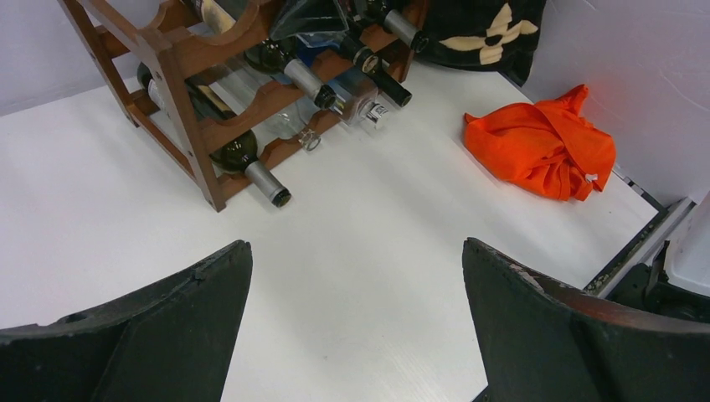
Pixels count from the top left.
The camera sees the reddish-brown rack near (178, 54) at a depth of 294 mm.
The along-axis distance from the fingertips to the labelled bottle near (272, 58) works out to 335 mm.
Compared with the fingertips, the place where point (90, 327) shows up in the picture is lower.
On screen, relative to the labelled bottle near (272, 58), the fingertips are lower.
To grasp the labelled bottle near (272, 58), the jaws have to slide left.
